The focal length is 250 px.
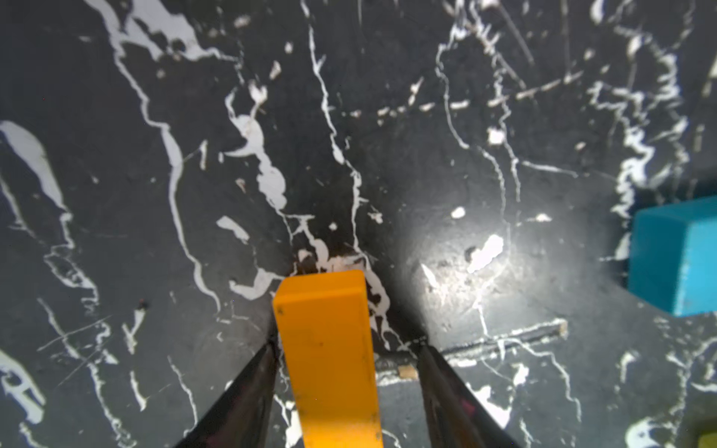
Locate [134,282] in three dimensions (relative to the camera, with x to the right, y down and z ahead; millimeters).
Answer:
(-75, 21, 87)

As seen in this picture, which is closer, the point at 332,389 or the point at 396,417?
the point at 332,389

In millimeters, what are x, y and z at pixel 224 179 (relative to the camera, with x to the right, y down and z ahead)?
(-39, -11, 78)

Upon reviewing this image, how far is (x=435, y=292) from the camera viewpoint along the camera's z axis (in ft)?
0.291

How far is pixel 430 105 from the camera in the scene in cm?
7.3

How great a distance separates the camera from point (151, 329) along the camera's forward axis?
0.300 feet

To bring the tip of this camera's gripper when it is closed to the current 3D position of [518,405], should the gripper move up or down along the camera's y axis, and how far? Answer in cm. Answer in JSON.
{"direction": "down", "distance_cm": 2.0}

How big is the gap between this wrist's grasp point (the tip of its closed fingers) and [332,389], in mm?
15

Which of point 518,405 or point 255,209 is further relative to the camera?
point 518,405

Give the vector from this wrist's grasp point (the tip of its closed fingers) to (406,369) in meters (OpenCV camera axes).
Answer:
(0.021, 0.004, 0.002)

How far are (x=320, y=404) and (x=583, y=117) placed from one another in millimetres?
118

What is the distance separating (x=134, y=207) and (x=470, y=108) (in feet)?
0.354

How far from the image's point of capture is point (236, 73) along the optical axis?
71mm

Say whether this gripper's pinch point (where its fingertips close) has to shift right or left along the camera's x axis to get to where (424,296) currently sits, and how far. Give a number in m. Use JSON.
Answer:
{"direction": "right", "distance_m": 0.026}

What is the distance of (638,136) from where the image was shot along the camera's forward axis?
7.6cm

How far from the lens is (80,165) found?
77mm

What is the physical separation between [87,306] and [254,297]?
0.196 ft

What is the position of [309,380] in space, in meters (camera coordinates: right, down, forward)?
(-0.013, 0.049, 0.081)

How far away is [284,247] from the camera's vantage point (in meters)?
0.084

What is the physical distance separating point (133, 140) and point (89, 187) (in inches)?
0.84

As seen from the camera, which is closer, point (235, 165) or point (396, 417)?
point (235, 165)

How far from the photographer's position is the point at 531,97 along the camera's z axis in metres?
0.073

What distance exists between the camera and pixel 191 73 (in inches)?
2.78

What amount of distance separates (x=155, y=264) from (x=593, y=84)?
0.146m
